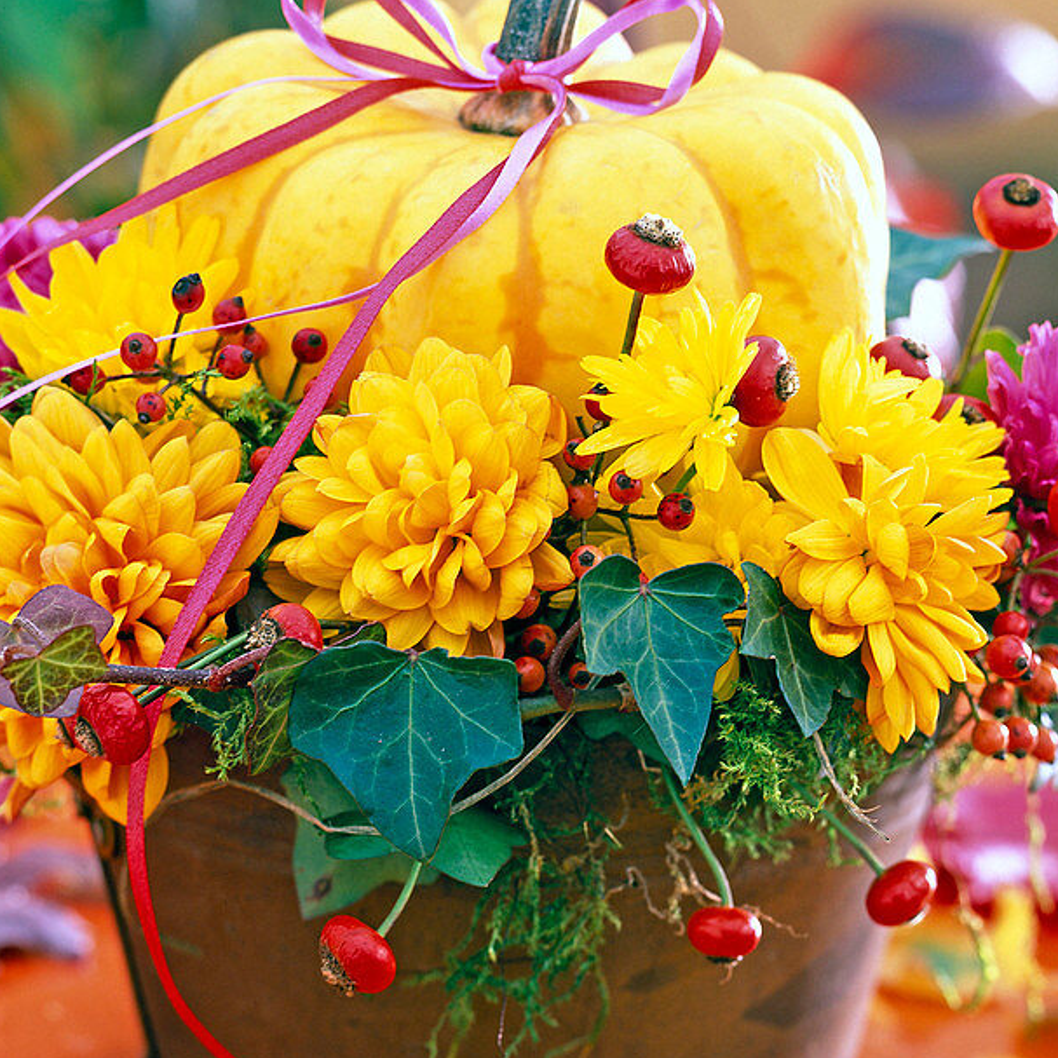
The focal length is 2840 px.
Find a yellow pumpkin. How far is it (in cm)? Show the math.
Pixel: (558, 222)
Edge pixels: (143, 176), (886, 227)
Size in the image = √((886 − 143)² + (227 − 176)²) = 745 px
True size ≈ 13.7 cm
Distance = focal length × true size / size in the image = 2840 × 13.7 / 745 = 52.2 cm
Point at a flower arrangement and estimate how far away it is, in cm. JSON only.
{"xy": [565, 567], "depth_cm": 49.1}
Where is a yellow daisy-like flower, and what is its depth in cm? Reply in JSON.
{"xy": [75, 542], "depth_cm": 49.2}
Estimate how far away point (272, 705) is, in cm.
48.6
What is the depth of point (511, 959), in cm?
51.5
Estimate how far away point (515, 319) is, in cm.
51.2
